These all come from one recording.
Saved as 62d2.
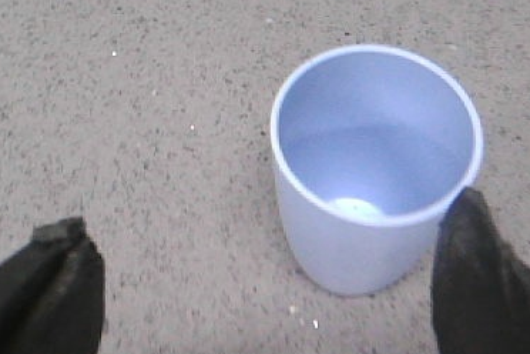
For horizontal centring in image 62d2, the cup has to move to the left.
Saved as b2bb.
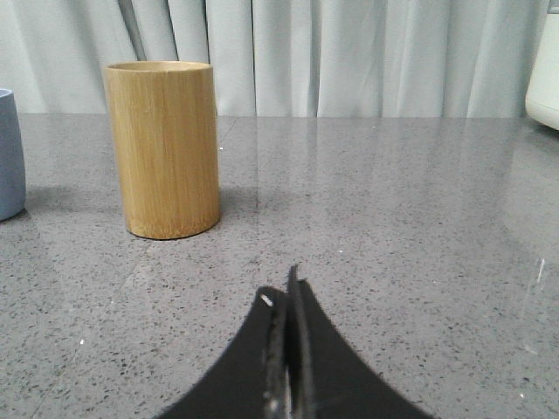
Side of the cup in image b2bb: left.
